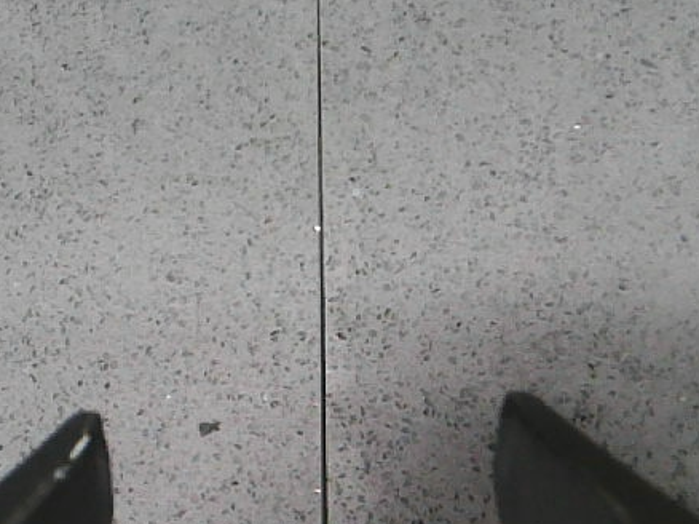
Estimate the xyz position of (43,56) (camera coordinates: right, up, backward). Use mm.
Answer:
(-132, 89, -332)

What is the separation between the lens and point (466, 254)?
283mm

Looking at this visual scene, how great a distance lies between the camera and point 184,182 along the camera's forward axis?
304mm

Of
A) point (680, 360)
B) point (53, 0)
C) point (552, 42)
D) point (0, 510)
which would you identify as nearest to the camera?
point (0, 510)

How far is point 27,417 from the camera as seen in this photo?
0.911 feet

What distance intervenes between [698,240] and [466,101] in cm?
9.5

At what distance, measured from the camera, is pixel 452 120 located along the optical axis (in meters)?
0.302

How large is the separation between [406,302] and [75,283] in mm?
125

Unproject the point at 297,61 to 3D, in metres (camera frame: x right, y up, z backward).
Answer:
(-0.021, 0.082, -0.318)

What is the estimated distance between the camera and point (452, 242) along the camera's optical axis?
0.286 m

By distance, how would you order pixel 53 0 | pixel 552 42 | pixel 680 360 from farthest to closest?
1. pixel 53 0
2. pixel 552 42
3. pixel 680 360

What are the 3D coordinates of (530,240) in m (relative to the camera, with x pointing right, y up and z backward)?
(0.064, 0.008, -0.283)

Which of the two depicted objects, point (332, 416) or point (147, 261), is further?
point (147, 261)

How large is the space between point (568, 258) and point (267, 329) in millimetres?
108

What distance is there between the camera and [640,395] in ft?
0.859

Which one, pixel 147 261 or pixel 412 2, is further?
pixel 412 2

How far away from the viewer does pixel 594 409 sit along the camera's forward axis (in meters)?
0.262

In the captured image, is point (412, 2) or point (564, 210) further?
point (412, 2)

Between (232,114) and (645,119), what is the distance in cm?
15.6

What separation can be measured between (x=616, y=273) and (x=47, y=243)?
0.210 m

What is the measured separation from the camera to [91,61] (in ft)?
1.079

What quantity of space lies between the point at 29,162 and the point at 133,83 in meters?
0.053

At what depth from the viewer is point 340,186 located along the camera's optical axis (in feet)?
0.976
